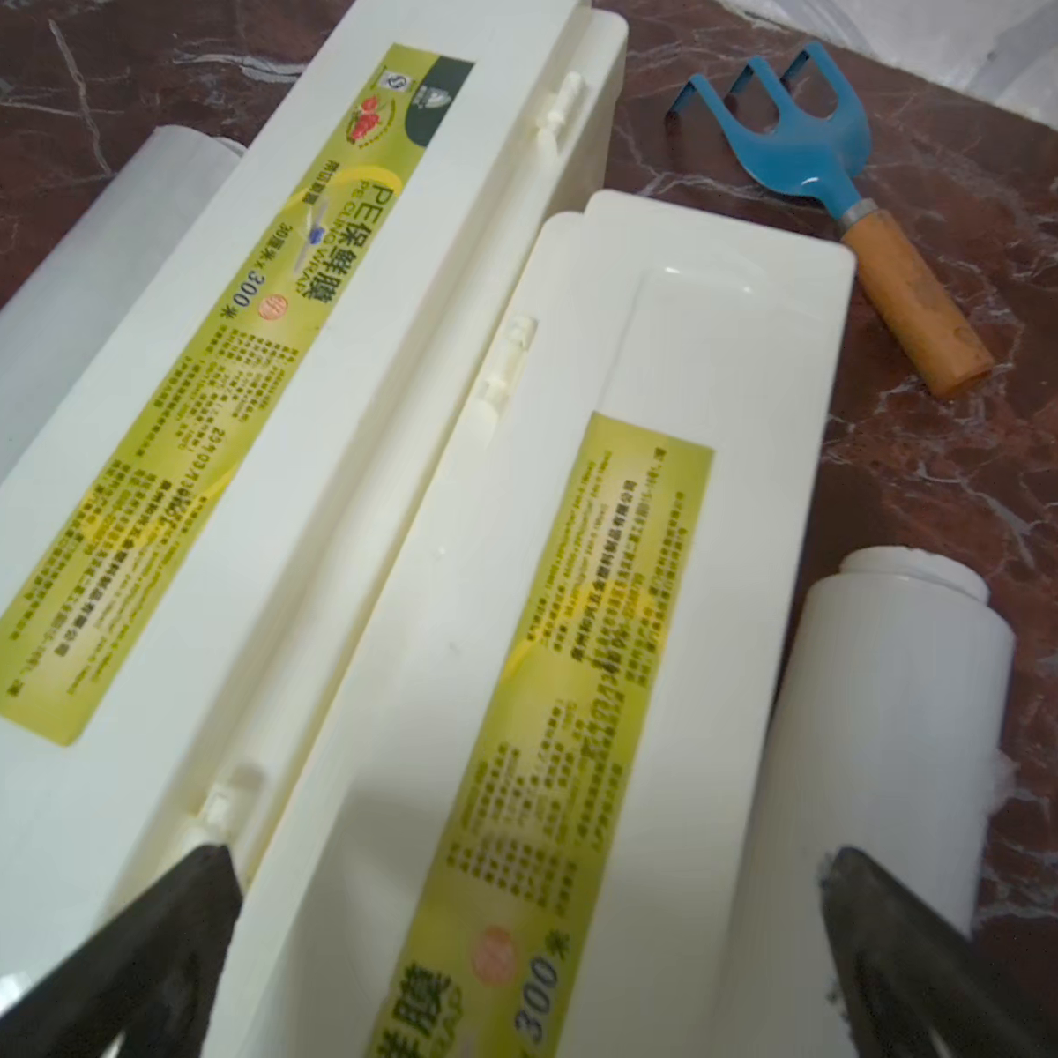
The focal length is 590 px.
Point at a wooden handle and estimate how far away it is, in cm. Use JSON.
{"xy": [943, 346], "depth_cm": 23.2}
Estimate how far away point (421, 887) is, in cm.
10.8
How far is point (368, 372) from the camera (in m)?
0.148
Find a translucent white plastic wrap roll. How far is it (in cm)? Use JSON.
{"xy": [879, 769], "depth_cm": 15.3}
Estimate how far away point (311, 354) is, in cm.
15.1
